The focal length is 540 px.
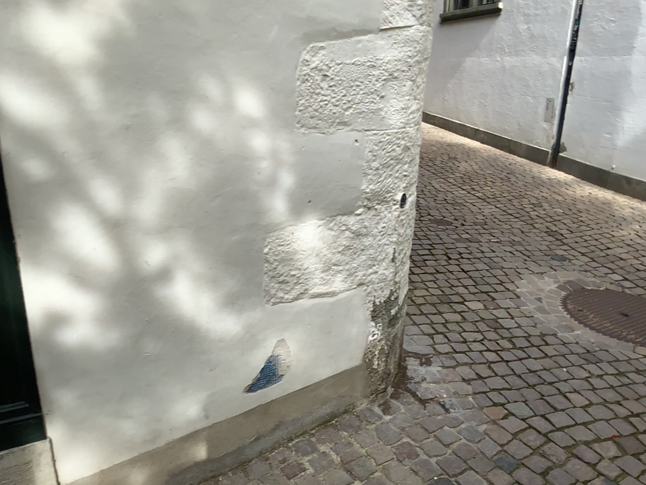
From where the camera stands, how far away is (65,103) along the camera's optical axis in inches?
51.3

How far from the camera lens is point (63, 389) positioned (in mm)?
1495

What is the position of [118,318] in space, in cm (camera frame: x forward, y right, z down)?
(154, -57, 22)

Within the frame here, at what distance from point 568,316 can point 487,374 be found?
944 millimetres

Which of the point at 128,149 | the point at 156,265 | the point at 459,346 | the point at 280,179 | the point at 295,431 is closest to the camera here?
the point at 128,149

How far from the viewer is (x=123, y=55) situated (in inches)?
53.0

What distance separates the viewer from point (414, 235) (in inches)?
163

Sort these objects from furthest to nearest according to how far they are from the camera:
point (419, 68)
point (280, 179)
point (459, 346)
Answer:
1. point (459, 346)
2. point (419, 68)
3. point (280, 179)

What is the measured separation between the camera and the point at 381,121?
6.20 feet

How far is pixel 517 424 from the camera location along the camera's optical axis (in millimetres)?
2189

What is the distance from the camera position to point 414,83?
1.94 m

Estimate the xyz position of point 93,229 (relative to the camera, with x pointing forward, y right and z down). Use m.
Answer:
(1.43, -0.60, -0.03)

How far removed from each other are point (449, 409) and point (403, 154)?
1095 mm

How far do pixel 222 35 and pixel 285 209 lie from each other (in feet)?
1.86

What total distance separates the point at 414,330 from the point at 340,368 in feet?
2.81

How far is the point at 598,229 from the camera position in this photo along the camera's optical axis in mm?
4668

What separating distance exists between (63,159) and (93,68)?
0.24 metres

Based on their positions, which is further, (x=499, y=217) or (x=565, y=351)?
(x=499, y=217)

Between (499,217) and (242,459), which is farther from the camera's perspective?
(499,217)

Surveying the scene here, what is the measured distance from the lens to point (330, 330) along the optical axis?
2.05 meters

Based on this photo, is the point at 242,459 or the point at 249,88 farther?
the point at 242,459

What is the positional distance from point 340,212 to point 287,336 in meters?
0.48

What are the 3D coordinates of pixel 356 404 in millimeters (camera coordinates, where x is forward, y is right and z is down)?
(2238, 160, 674)
